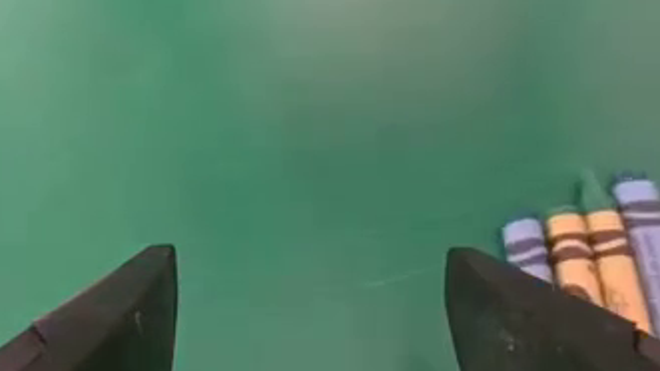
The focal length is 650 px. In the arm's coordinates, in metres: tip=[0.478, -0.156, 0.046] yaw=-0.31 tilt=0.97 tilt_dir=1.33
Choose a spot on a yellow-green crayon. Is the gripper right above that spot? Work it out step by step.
Yellow-green crayon: pixel (611, 246)
Going straight down, the gripper lands at: (319, 357)
Gap right in the picture ≈ 0.064 m
Gap up in the picture ≈ 0.019 m
Picture right, in the arm's axes = (cos(yaw), sin(yaw)) = (cos(-0.31), sin(-0.31)) = (0.952, -0.305)
Picture up, in the arm's axes = (-sin(yaw), cos(yaw)) = (0.305, 0.952)
Move = gap right · picture right + gap up · picture up = 0.064 · (0.952, -0.305) + 0.019 · (0.305, 0.952) = (0.067, -0.001) m
Goal = tip + move = (0.478, -0.156) + (0.067, -0.001) = (0.545, -0.157) m
Distance to move = √(0.067² + (-0.001)²) = 0.067 m
Lined up (within 0.02 m)? 0.067 ≥ 0.02, so no
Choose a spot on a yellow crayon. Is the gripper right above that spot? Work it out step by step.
Yellow crayon: pixel (565, 224)
Going straight down, the gripper lands at: (319, 357)
Gap right in the picture ≈ 0.056 m
Gap up in the picture ≈ 0.024 m
Picture right, in the arm's axes = (cos(yaw), sin(yaw)) = (cos(-0.31), sin(-0.31)) = (0.952, -0.305)
Picture up, in the arm's axes = (-sin(yaw), cos(yaw)) = (0.305, 0.952)
Move = gap right · picture right + gap up · picture up = 0.056 · (0.952, -0.305) + 0.024 · (0.305, 0.952) = (0.061, 0.006) m
Goal = tip + move = (0.478, -0.156) + (0.061, 0.006) = (0.539, -0.150) m
Distance to move = √(0.061² + 0.006²) = 0.061 m
Lined up (within 0.02 m)? 0.061 ≥ 0.02, so no
